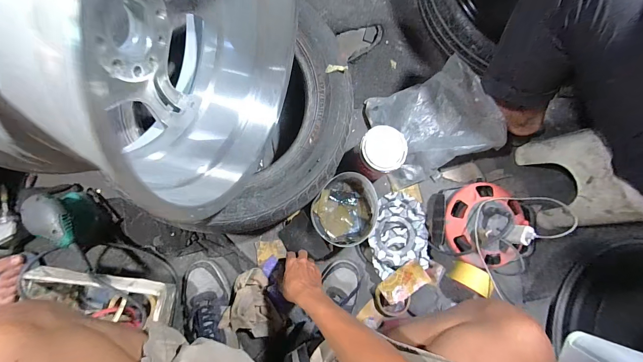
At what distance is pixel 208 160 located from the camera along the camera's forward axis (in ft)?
1.733

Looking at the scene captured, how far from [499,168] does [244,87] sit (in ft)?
2.236

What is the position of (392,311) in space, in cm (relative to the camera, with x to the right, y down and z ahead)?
(17.0, 31.1, 69.3)

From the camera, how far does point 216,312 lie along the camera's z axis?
24.03 inches

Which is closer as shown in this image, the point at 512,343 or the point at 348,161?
the point at 512,343

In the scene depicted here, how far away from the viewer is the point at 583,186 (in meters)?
0.648

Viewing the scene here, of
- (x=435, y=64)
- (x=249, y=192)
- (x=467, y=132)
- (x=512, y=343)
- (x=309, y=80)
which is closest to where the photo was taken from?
(x=512, y=343)

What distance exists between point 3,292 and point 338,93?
0.808m

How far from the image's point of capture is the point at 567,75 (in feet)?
1.889

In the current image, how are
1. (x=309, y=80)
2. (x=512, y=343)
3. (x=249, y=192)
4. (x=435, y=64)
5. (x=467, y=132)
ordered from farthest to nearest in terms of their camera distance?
(x=435, y=64)
(x=467, y=132)
(x=309, y=80)
(x=249, y=192)
(x=512, y=343)

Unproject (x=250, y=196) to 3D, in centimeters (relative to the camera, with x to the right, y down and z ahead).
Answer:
(-13.5, 3.1, 55.6)

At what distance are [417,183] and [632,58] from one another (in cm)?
43.8

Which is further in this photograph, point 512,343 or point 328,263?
point 328,263

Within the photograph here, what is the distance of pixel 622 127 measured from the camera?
0.525 metres

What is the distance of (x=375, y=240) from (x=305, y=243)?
172mm

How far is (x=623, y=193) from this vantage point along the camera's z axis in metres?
0.575

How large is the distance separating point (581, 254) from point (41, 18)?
1.120 meters

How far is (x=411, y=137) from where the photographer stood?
28.46 inches

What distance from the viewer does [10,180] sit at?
628 millimetres

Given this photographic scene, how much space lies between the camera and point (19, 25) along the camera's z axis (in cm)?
26.6

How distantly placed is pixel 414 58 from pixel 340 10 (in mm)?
246

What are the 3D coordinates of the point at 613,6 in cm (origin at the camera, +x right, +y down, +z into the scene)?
(41.8, -24.9, 41.5)

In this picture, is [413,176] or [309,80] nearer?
[309,80]
